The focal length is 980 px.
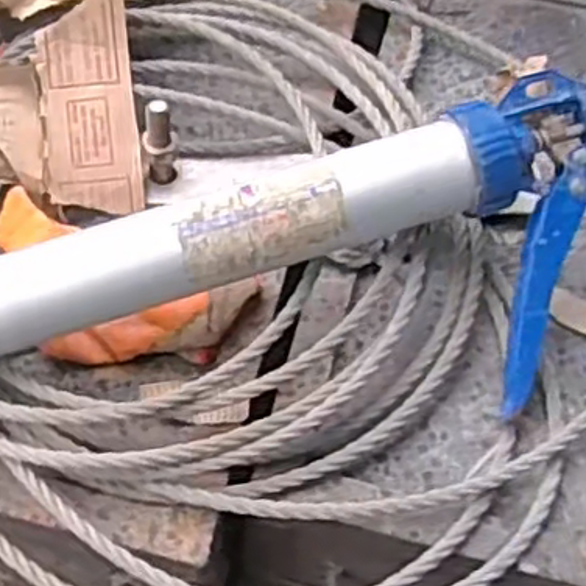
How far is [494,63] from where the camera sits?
74.5 centimetres

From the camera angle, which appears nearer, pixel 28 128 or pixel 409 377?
pixel 409 377

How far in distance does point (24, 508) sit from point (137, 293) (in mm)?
133

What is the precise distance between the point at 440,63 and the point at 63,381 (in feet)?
1.27

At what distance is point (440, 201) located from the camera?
0.55 metres

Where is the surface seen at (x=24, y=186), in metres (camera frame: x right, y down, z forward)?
(-0.178, -0.071, 0.630)

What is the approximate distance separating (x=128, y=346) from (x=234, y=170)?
166 millimetres

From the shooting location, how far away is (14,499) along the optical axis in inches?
20.86

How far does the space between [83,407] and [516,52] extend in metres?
0.45

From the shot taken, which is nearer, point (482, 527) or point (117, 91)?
point (482, 527)

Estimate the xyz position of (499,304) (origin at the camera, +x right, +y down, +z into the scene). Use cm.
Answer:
(12.7, 0.7, 61.6)

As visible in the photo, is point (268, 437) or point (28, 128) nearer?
point (268, 437)

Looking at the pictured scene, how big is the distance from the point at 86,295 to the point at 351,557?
0.22 meters

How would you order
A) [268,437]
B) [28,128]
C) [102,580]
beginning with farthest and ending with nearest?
[28,128] → [102,580] → [268,437]

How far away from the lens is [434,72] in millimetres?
754

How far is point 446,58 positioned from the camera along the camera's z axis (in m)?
0.76

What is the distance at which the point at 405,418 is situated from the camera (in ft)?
1.85

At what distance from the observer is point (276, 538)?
0.61 m

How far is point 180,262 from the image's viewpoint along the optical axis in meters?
0.52

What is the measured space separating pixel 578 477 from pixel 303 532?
162 mm

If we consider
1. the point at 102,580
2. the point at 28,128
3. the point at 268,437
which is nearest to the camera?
the point at 268,437

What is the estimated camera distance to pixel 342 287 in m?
0.62

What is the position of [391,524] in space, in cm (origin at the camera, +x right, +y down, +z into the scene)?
(5.2, 12.4, 53.2)
